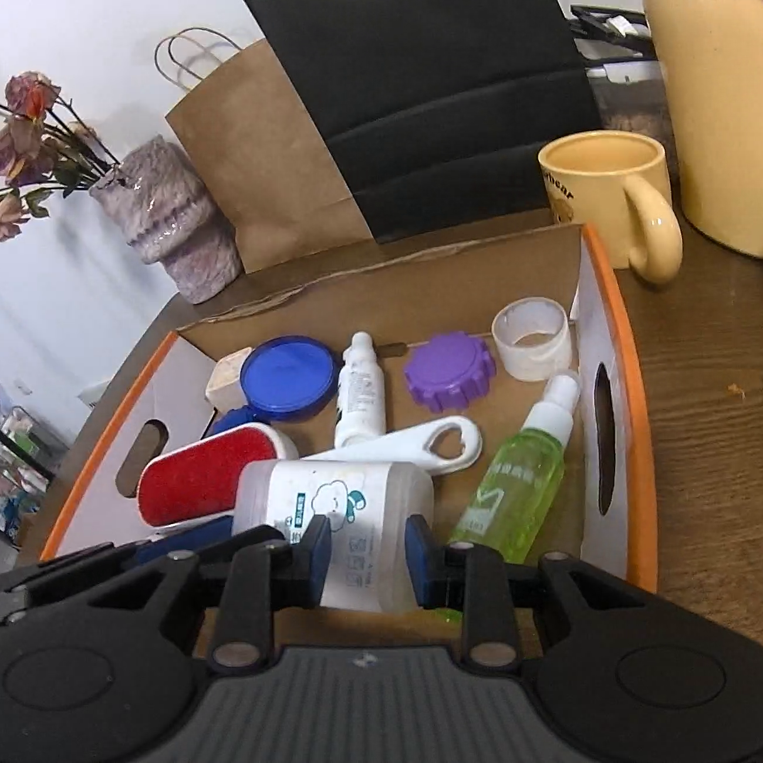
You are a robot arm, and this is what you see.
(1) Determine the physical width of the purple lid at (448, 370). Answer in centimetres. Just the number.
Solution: 5.2
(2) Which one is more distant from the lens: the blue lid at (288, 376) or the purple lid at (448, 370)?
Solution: blue lid
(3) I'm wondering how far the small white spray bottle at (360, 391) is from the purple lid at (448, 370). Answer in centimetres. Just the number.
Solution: 5.2
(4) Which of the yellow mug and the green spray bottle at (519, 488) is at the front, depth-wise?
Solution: green spray bottle
